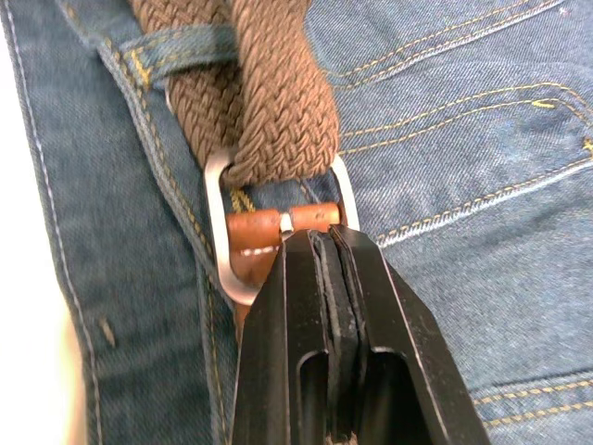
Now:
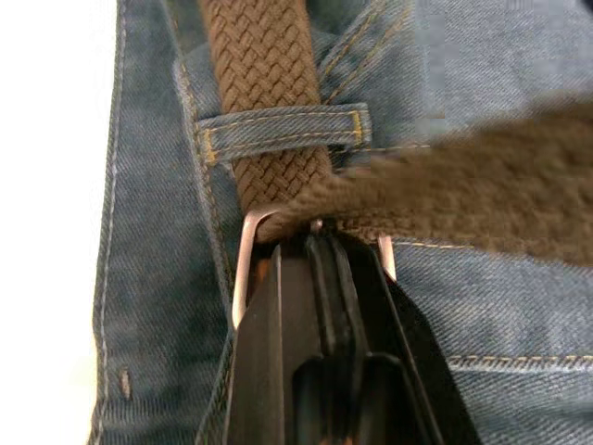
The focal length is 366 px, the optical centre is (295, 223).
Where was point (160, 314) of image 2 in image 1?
[126, 259]
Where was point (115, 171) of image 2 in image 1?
[39, 143]
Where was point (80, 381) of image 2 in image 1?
[53, 353]
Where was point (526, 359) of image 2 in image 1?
[440, 215]
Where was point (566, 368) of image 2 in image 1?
[467, 212]
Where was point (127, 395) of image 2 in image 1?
[112, 342]
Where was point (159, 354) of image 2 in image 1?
[136, 294]
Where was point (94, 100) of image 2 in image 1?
out of view
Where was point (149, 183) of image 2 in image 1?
[80, 147]
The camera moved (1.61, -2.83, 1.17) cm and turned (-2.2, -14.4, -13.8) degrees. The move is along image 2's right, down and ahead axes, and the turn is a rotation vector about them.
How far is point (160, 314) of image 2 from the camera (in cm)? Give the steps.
Same point in image 1: (126, 259)
Lens distortion: small
Without the rotation = (126, 259) rotated by (2.2, 14.4, 13.8) degrees = (226, 215)
Disparity in y = 215 − 314 = -99 px
Pixels from centre = 215 − 223 = -8 px
Depth = (focal length × move down − pixels from centre × move ahead) ÷ disparity = (366 × (-2.83) − (-8) × 1.17) ÷ (-99) = (-1035.78 − (-9.36)) ÷ (-99) = -1026.42 ÷ (-99) = 10.4 cm
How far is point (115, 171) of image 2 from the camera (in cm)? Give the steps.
Same point in image 1: (39, 143)
Lens distortion: small
Without the rotation = (39, 143) rotated by (2.2, 14.4, 13.8) degrees = (179, 96)
Disparity in y = 96 − 171 = -75 px
Pixels from centre = 96 − 223 = -127 px
Depth = (focal length × move down − pixels from centre × move ahead) ÷ disparity = (366 × (-2.83) − (-127) × 1.17) ÷ (-75) = (-1035.78 − (-148.59)) ÷ (-75) = -887.19 ÷ (-75) = 11.8 cm
